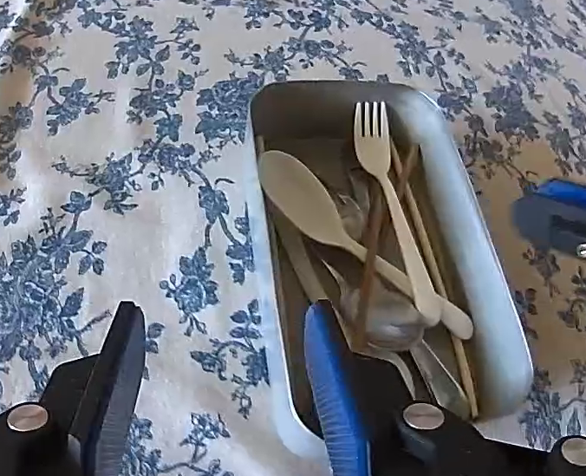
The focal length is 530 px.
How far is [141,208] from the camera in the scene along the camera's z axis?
30.8cm

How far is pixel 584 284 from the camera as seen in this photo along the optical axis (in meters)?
0.333

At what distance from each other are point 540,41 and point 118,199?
439mm

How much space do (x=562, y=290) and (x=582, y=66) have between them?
0.916ft

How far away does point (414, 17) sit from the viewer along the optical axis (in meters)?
0.456

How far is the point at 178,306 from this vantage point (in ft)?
0.924

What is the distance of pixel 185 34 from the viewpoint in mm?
397

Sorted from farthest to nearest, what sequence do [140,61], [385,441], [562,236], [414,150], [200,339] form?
[140,61] > [414,150] > [200,339] > [562,236] > [385,441]

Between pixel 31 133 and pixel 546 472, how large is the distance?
34.7 centimetres

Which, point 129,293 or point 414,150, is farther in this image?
point 414,150

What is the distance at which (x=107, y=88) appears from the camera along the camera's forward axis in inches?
13.98

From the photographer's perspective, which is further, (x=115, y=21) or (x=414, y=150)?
(x=115, y=21)

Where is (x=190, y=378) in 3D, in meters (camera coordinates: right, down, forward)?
(-0.051, 0.072, 0.262)

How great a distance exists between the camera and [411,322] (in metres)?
0.255

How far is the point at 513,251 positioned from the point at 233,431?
0.213m

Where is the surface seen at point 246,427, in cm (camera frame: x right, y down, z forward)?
(-2.1, 9.5, 25.4)

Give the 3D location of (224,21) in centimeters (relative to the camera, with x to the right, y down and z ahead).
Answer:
(-5.4, -17.8, 41.0)

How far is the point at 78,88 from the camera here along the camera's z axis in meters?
0.350

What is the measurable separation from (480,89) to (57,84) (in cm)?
33.9

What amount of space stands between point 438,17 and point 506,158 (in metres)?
0.170

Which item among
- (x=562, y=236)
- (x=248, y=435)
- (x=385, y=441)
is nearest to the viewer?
(x=385, y=441)

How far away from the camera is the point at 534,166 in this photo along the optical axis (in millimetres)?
383

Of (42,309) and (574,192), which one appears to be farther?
(42,309)
